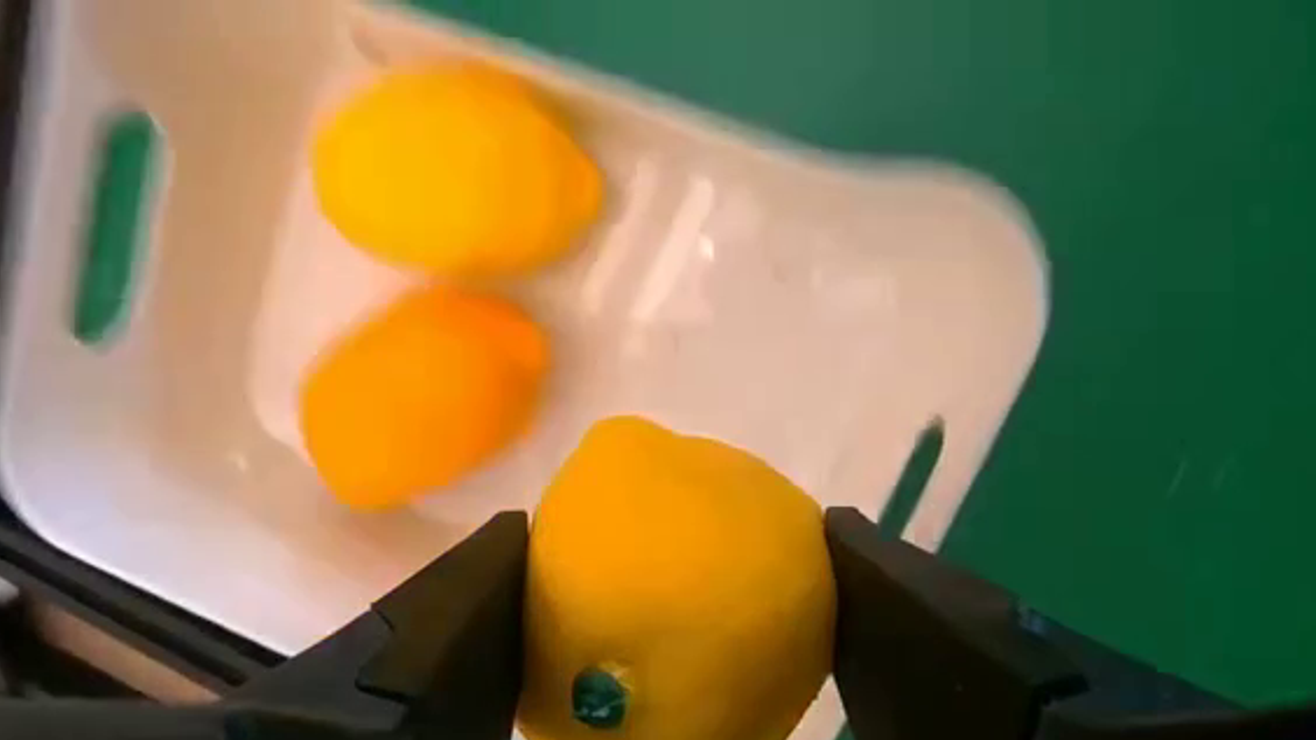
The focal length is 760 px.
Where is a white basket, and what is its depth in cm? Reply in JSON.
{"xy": [796, 304], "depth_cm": 20.8}
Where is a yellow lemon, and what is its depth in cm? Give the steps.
Location: (423, 388)
Edges: (319, 466), (528, 320)
Size in the image = √((528 − 319)² + (466 − 320)²) = 255 px
Actual size ≈ 6.6 cm
Depth = focal length × actual size / size in the image = 760 × 6.6 / 255 = 19.7 cm
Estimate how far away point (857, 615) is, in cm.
9.0
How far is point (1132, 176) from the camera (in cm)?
18.8
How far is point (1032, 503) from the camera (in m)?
0.21
